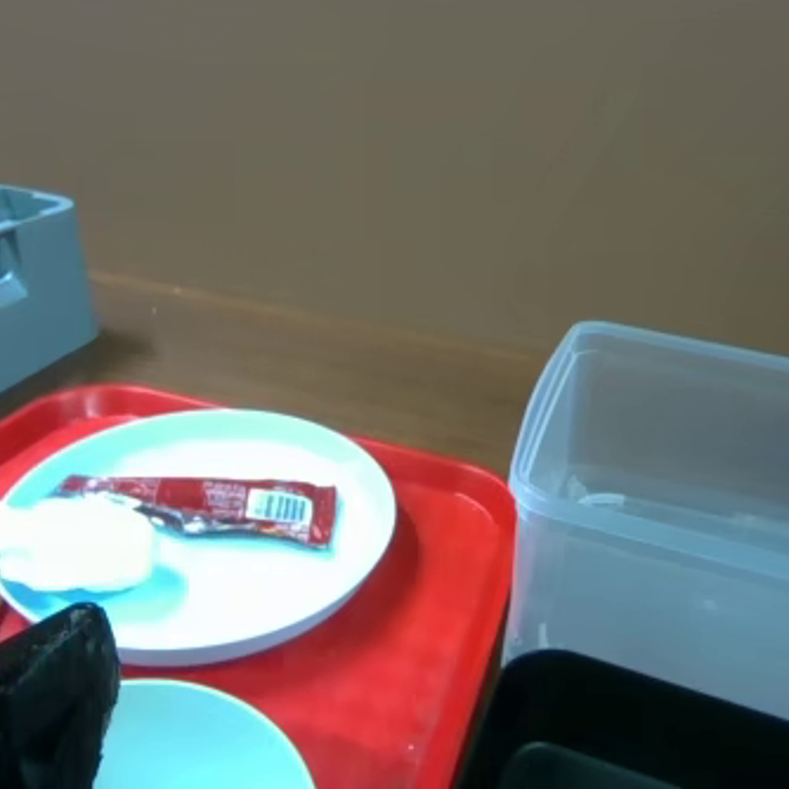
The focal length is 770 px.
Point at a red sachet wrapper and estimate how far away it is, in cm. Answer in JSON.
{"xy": [199, 506], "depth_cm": 37.7}
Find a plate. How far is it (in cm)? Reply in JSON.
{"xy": [242, 591], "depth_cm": 34.4}
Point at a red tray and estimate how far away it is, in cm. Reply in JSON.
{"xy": [367, 686], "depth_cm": 31.1}
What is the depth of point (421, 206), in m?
0.605
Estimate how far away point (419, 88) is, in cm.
56.9
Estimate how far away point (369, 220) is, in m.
0.620
